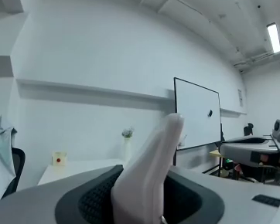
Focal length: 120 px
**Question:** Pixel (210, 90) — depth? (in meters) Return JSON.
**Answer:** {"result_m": 1.8}

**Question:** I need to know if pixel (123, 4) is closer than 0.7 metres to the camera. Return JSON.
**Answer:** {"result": false}

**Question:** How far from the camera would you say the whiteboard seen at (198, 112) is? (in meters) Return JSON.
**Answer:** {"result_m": 1.6}

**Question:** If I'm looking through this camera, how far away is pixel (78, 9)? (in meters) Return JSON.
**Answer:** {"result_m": 1.0}

